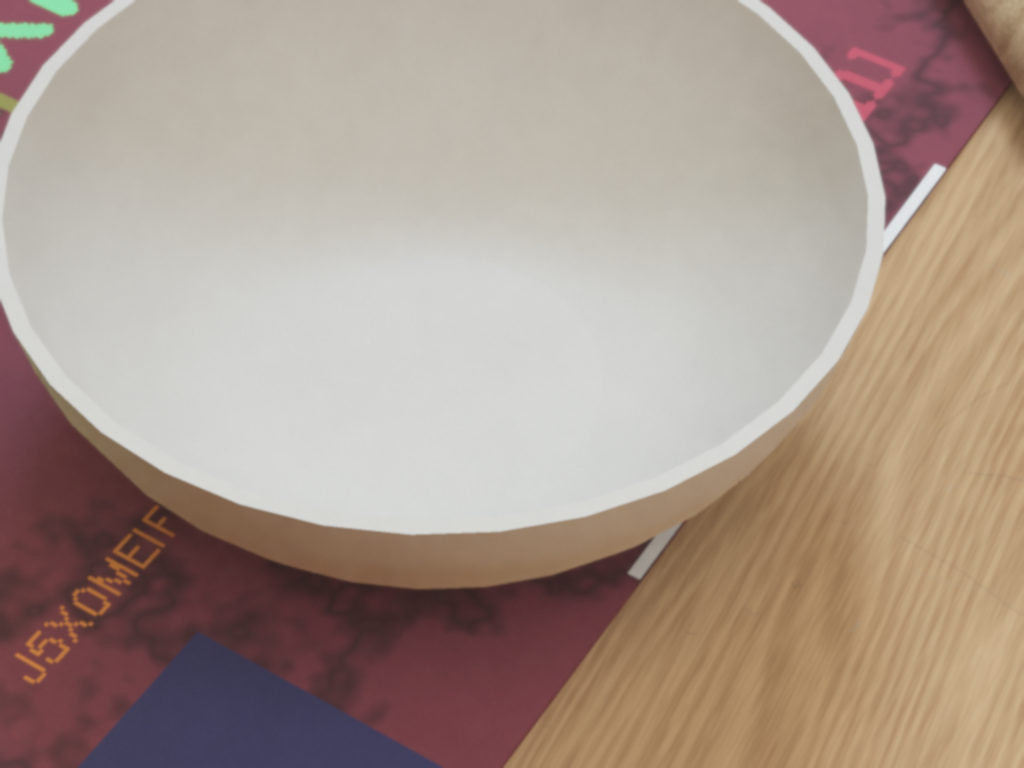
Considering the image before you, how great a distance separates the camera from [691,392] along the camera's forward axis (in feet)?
1.523

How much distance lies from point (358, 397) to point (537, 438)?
0.036 metres

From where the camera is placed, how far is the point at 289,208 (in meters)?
0.495

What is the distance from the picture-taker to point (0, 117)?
0.527 meters

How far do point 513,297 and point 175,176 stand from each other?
0.236 ft

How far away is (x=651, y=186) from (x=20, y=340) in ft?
0.469

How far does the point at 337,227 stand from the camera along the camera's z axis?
19.60 inches

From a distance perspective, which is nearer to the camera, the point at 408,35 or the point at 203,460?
the point at 203,460

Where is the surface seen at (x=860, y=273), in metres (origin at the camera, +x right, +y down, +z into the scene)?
(0.061, -0.019, 0.422)

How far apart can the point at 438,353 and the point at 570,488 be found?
43 millimetres

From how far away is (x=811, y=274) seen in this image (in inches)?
17.87

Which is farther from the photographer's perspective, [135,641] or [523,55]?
[523,55]

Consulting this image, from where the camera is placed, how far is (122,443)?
39.3 centimetres

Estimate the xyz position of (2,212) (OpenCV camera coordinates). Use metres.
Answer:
(-0.090, -0.030, 0.428)

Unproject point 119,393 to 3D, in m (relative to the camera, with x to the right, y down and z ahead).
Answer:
(-0.073, 0.002, 0.446)

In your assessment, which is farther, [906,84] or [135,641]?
[906,84]

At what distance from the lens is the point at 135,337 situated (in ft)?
1.514

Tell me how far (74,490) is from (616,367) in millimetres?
108

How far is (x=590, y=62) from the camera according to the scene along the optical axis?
49.6cm

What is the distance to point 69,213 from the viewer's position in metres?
0.458

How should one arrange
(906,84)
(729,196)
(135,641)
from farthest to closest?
(906,84) → (729,196) → (135,641)

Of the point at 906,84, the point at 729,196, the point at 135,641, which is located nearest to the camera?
the point at 135,641
